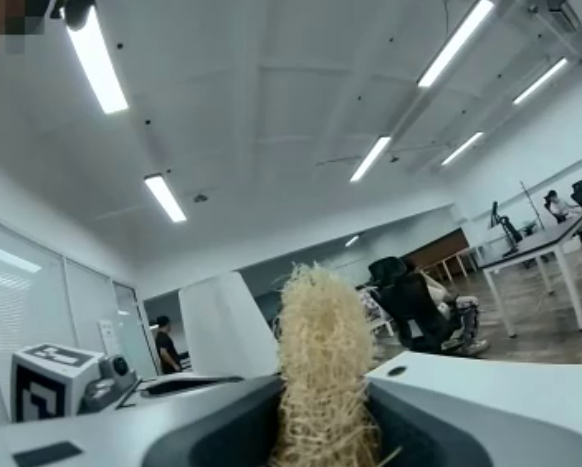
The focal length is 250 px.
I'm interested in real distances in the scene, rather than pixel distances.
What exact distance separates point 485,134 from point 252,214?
5.620 m

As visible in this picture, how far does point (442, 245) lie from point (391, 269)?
437.6cm

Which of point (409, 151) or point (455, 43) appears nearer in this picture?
point (455, 43)

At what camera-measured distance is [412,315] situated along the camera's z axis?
5.751 ft

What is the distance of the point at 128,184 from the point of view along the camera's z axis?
11.948 ft

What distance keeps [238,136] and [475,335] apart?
3.947m

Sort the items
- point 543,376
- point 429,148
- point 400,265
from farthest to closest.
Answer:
point 429,148 → point 400,265 → point 543,376

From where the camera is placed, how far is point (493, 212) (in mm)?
1871

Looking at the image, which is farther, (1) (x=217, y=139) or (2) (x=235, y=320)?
(1) (x=217, y=139)

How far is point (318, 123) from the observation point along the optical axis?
12.935 ft

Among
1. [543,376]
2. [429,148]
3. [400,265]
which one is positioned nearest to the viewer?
[543,376]

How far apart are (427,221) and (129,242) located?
665.3 centimetres

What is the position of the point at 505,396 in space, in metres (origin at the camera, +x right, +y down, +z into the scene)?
(0.359, 0.274, 0.278)

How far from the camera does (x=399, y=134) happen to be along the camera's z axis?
4.449 m

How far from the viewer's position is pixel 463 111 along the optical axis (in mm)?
4219

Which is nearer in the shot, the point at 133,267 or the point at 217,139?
the point at 217,139

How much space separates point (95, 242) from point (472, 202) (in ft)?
25.508

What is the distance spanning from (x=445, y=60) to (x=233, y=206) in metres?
4.234

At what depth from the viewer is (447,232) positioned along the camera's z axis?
18.171 feet

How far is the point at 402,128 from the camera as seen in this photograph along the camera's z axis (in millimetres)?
4283

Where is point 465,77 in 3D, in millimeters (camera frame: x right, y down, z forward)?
(2820, -2727, 3267)

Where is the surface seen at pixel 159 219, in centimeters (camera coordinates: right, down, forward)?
(-250.9, -29.4, 459.4)

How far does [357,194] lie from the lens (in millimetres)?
5545
